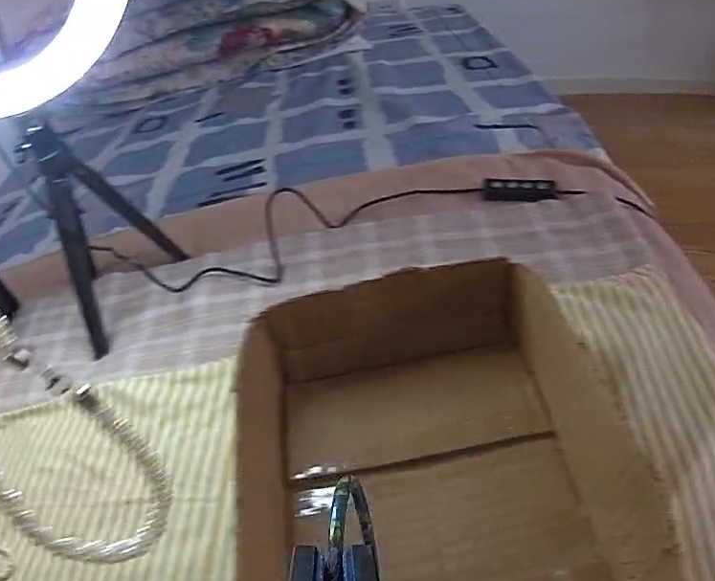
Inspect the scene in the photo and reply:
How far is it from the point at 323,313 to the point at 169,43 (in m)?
0.94

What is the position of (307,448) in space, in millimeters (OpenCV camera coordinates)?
(-29, 90, 329)

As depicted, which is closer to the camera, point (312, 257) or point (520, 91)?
point (312, 257)

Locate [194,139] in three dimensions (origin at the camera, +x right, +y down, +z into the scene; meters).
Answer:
(-0.247, -0.243, 0.876)

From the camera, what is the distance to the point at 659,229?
0.48m

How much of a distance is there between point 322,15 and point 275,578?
1.06m

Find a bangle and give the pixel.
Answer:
[346, 507]

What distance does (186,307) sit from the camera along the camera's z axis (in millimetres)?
479

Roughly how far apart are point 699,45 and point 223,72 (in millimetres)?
1380

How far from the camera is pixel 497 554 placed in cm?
25.8

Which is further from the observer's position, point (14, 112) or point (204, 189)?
point (204, 189)

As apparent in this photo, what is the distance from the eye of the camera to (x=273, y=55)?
43.42 inches

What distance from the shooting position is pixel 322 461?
0.32 m

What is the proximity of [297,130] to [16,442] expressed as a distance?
1.874ft

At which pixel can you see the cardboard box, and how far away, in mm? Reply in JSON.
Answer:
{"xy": [546, 311], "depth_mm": 313}

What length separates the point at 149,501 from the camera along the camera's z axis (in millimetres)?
323

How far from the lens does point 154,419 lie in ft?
1.24

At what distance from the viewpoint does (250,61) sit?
43.53 inches

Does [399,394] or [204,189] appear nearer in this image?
[399,394]
